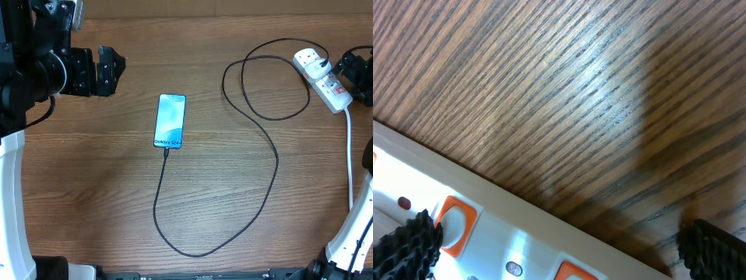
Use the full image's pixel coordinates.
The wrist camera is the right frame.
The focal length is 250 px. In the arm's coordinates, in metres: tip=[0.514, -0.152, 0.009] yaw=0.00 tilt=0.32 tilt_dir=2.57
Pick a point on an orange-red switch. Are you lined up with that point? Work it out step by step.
Orange-red switch: pixel (451, 222)
Where the gripper would land: (576, 210)
Error right in the image ≈ -0.046 m
Error up in the image ≈ -0.001 m
Image right, in the arm's axes = (cos(yaw), sin(yaw)) = (cos(0.00), sin(0.00)) = (1.000, 0.000)
Image up, in the arm's axes = (-sin(yaw), cos(yaw)) = (0.000, 1.000)
Move = error right × image right + error up × image up = -0.046 × (1.000, 0.000) + (-0.001) × (0.000, 1.000) = (-0.046, -0.001) m
Goal = tip + move = (0.514, -0.152) + (-0.046, -0.001) = (0.468, -0.153) m
Length of the move = √((-0.046)² + (-0.001)²) = 0.046 m
Lined up (within 0.02 m)? 0.046 ≥ 0.02, so no
